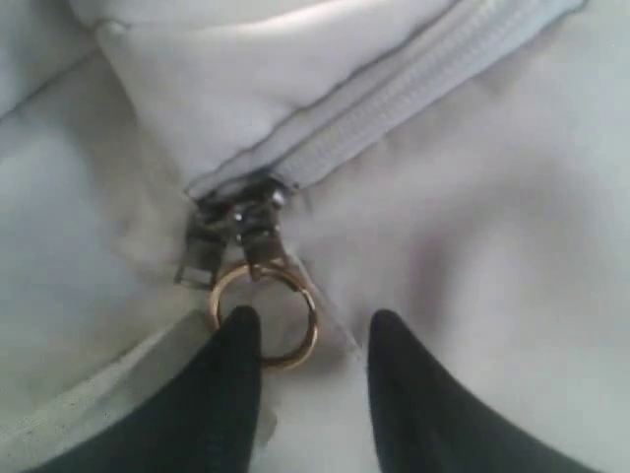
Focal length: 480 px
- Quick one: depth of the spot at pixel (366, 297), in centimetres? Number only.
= 13.6
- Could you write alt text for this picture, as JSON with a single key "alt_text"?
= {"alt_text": "Two dark gripper fingers near a ring attached to a zipper on pale fabric"}
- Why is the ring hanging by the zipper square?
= It's round, not square.
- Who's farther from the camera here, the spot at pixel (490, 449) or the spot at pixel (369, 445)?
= spot at pixel (369, 445)
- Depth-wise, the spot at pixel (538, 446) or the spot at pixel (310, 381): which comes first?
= spot at pixel (538, 446)
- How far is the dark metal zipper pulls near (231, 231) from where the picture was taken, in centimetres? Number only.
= 13.5
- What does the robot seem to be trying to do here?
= It seems to be reaching for the ring on the zipper, probably to pull the zipper.
